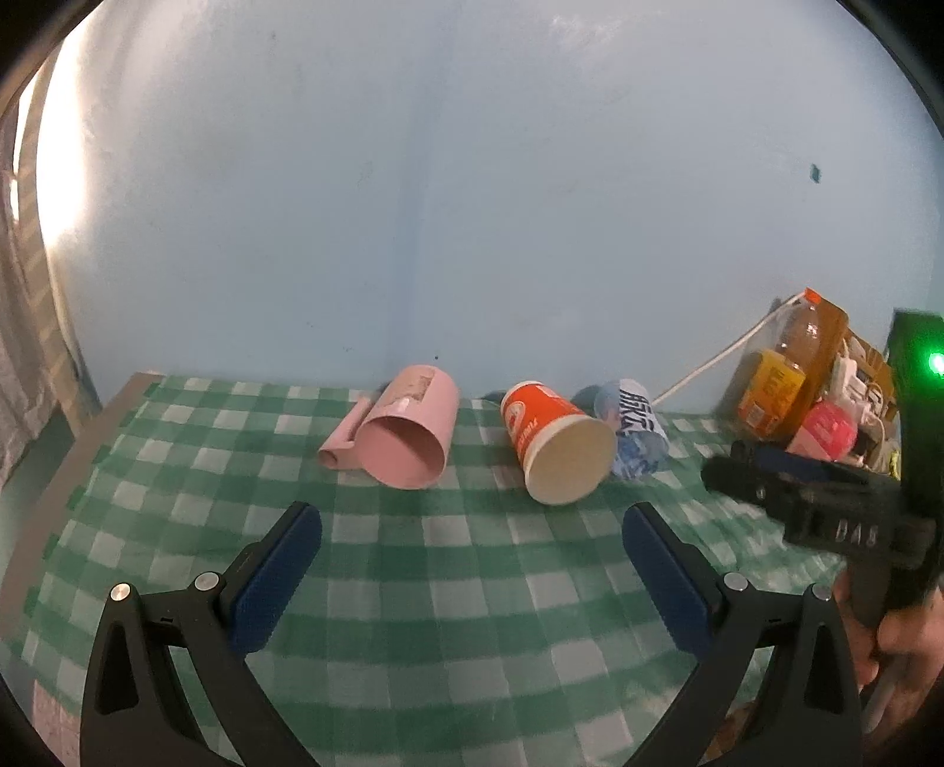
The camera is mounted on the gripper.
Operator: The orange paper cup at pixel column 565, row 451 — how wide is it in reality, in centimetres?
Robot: 7.7 cm
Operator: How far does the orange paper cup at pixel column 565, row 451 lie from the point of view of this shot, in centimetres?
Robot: 28.5 cm
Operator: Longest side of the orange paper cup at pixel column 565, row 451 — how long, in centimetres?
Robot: 10.9 cm
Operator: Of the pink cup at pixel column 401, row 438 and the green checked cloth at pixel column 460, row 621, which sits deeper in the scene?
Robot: the pink cup
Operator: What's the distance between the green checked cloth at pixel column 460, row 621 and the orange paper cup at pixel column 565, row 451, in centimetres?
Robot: 15.5 cm
